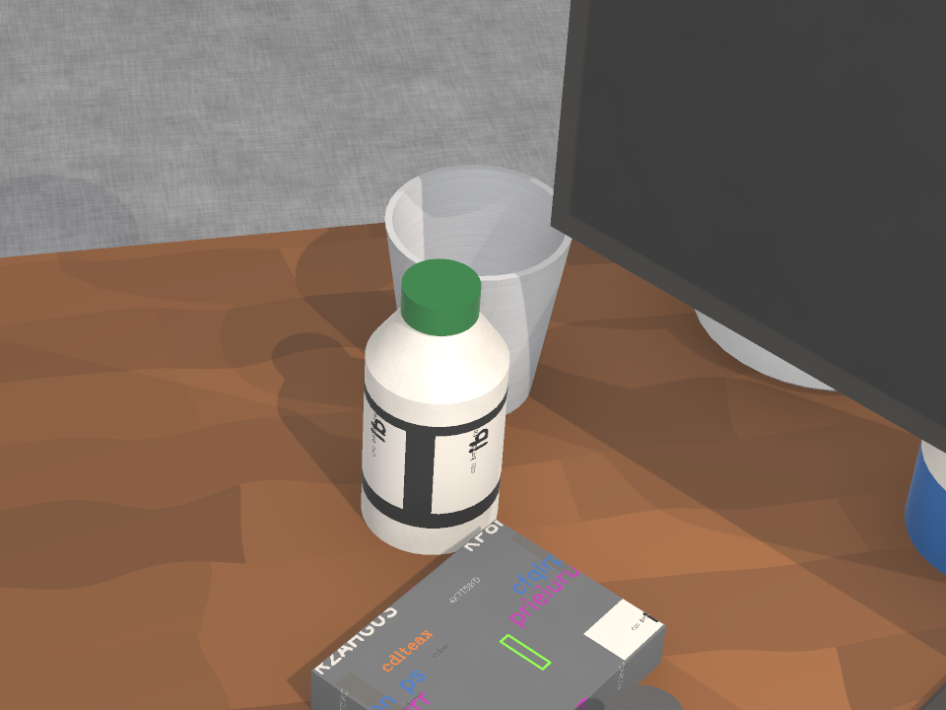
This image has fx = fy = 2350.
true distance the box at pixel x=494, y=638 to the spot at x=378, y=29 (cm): 176.3
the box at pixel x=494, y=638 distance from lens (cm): 87.2
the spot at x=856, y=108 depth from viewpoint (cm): 75.2
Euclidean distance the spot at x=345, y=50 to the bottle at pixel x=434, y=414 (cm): 169.1
